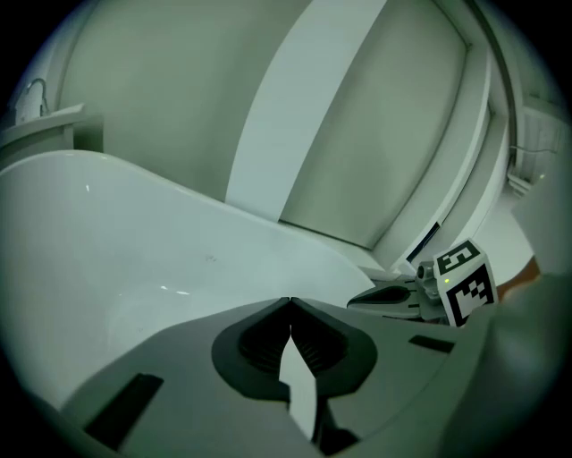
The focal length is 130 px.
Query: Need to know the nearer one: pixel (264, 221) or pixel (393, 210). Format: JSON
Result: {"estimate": "pixel (264, 221)"}
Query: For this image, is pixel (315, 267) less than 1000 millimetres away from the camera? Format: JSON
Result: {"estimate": true}
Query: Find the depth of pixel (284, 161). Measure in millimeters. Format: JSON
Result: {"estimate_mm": 404}
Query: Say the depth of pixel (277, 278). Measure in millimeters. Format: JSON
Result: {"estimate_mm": 600}
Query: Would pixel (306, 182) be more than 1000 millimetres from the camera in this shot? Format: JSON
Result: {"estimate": false}
